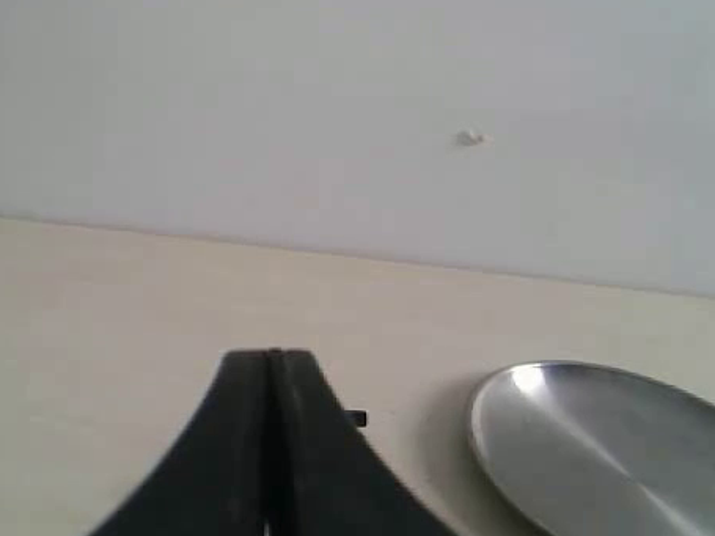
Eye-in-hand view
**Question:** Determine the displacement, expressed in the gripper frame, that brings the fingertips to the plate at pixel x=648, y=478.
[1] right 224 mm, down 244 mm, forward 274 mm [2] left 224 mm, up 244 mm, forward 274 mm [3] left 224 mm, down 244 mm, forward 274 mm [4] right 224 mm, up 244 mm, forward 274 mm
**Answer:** 1

